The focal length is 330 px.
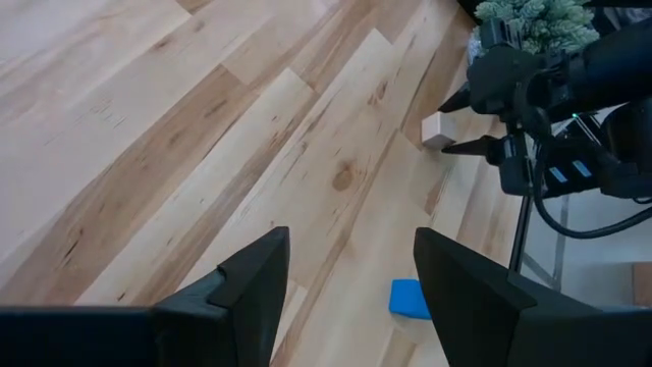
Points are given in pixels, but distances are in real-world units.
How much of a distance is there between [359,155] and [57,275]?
10.09 inches

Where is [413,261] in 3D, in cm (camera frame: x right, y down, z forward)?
(8.7, 7.6, 33.6)

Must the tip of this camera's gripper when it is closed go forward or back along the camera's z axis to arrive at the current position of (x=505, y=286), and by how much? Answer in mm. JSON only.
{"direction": "back", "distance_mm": 43}

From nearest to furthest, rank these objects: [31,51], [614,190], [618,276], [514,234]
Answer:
[31,51]
[614,190]
[514,234]
[618,276]

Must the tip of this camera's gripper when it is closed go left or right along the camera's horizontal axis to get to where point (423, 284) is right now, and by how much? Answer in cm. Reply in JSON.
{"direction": "right", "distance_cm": 1.8}

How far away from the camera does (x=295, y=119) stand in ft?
1.02

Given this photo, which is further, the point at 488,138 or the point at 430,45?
the point at 430,45

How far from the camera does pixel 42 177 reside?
0.20 metres

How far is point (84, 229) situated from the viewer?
209mm

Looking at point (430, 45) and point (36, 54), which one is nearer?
point (36, 54)

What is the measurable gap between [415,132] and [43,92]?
13.44 inches

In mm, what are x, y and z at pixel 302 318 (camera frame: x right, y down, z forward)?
(-21, 106, 264)

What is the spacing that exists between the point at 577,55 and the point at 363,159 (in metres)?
0.20

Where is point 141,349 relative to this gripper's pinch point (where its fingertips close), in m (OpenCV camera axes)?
(-0.031, -0.001, -0.074)

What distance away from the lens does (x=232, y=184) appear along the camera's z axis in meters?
0.27

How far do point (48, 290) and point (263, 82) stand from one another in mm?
221

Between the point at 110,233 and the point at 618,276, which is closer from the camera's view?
the point at 110,233

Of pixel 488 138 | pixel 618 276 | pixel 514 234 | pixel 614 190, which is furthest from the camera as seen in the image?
pixel 618 276

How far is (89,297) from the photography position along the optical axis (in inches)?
7.91

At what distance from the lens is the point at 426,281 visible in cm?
9.6

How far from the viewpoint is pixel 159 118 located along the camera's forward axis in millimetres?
250

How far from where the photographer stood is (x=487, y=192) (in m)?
0.43

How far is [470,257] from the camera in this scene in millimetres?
82

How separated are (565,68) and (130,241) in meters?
0.36

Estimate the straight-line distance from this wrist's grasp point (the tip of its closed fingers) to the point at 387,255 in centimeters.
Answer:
22.4

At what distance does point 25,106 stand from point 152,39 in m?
0.10

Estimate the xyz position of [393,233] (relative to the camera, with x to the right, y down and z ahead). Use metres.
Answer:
(0.066, 0.048, 0.334)
